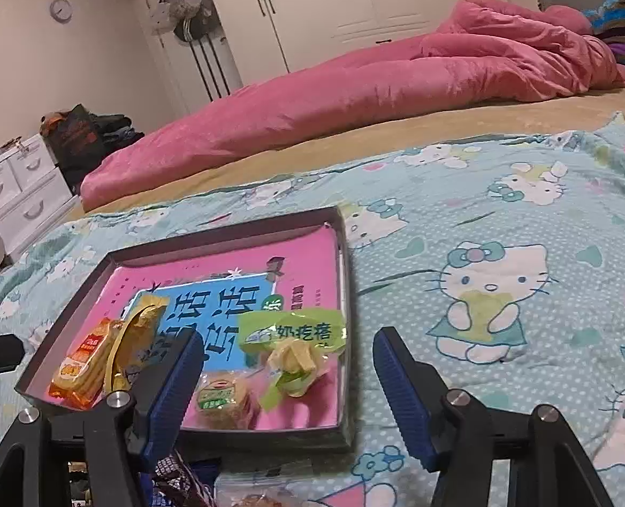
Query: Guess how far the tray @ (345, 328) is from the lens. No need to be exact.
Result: 22 cm
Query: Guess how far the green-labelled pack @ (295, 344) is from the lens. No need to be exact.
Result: 19 cm
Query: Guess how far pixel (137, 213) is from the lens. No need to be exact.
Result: 54 cm
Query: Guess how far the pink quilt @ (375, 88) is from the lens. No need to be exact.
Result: 61 cm
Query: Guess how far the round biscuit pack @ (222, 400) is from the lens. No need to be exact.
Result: 17 cm
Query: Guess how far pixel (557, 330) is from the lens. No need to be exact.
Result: 17 cm
